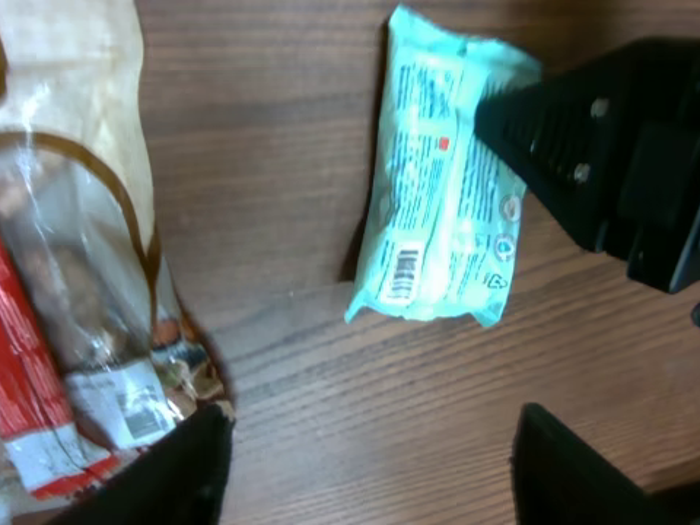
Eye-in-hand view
is point (x=489, y=295) more distant from the lens than point (x=366, y=471)
Write 1 for yes and 0 for no. 0
Quick check: how far is point (x=366, y=471) from point (x=318, y=94) in millimetres? No need to be exact. approx. 208 millimeters
For this image, is the camera closer to point (x=360, y=117) or not, when compared with point (x=16, y=292)? Write 1 for yes and 0 for no. 0
Compute the depth of point (x=320, y=422) in camera coordinates. In millimetres, please. No need to be exact. approx. 257 millimeters
How far off is point (x=655, y=327) from whoever took this picture in millimetres? No need to be exact. approx. 289 millimeters
How far does the camera sit from point (x=318, y=94) in millimetres? No need to be exact. approx. 205 millimeters
